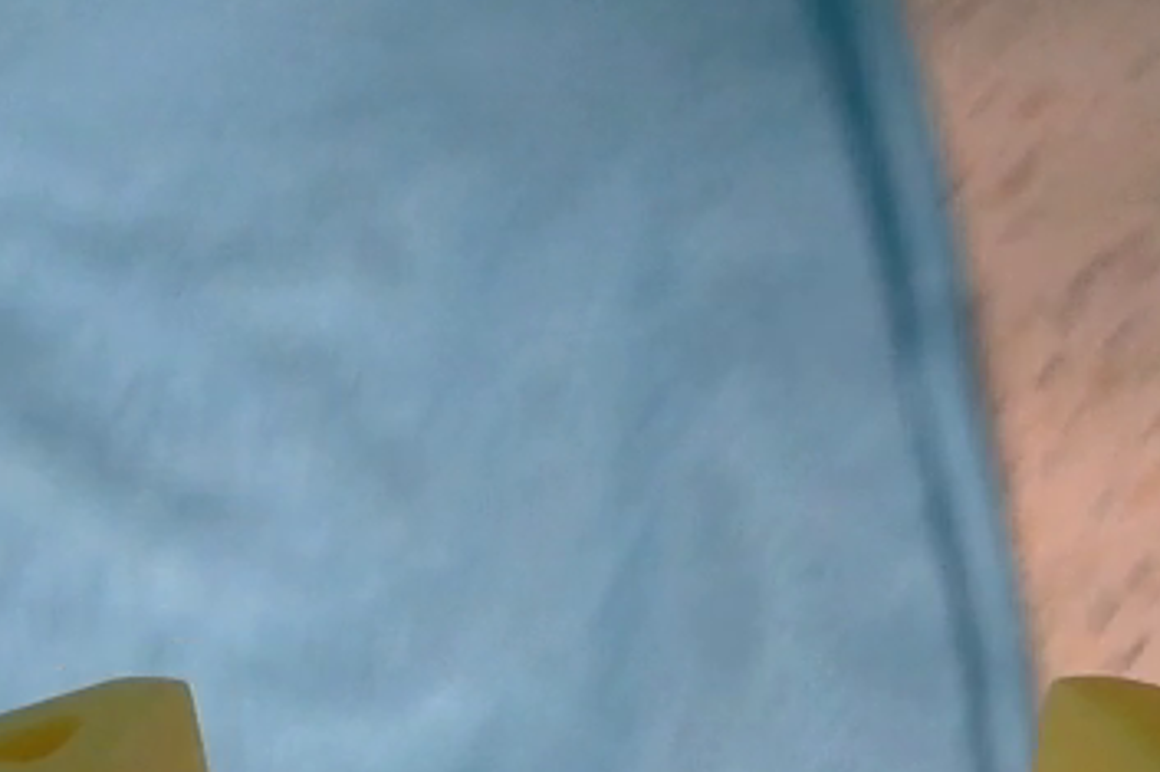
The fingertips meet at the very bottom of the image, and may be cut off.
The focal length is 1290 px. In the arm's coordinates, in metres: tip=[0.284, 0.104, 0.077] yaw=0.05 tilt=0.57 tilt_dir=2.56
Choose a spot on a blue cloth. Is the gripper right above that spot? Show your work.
Blue cloth: at (238, 152)
Going straight down, the gripper lands at: (877, 480)
Offset right in the picture ~ -0.097 m
Offset up in the picture ~ 0.038 m
Picture right, in the arm's axes = (cos(yaw), sin(yaw)) = (cos(0.05), sin(0.05)) = (0.999, 0.050)
Picture up, in the arm's axes = (-sin(yaw), cos(yaw)) = (-0.050, 0.999)
Move = offset right * picture right + offset up * picture up = -0.097 * (0.999, 0.050) + 0.038 * (-0.050, 0.999) = (-0.099, 0.033) m
New position = tip + move = (0.284, 0.104) + (-0.099, 0.033) = (0.185, 0.137) m
Length of the move = sqrt((-0.099)**2 + 0.033**2) = 0.104 m
Lined up (within 0.02 m)? 0.104 >= 0.02, so no
